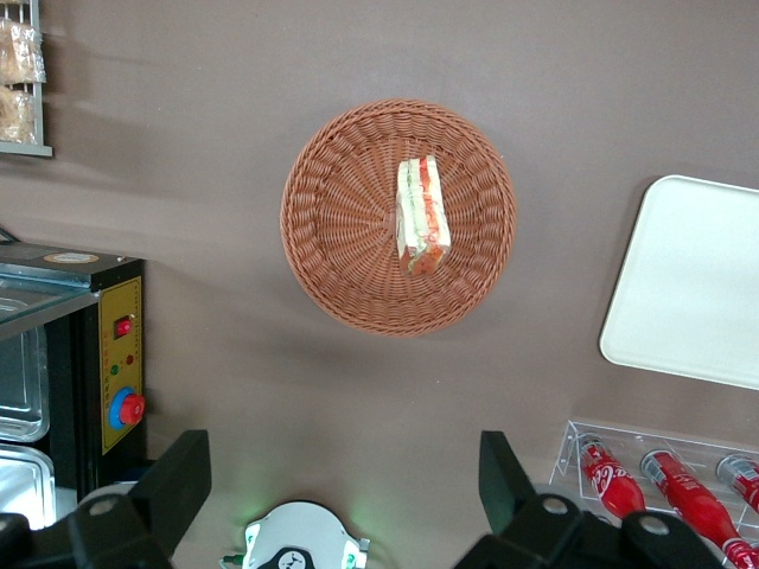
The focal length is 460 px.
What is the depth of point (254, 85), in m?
0.597
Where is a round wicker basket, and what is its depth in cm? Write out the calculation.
Pixel: (343, 279)
Opposite edges: (284, 188), (511, 245)
Span in pixels = sqrt((511 - 284)**2 + (245 - 188)**2) = 234 px
Real span ~ 29.1 cm
Distance from the camera = focal length * real span / span in pixels = 460 * 29.1 / 234 = 57.2 cm
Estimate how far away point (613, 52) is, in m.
0.566
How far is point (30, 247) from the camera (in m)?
0.644
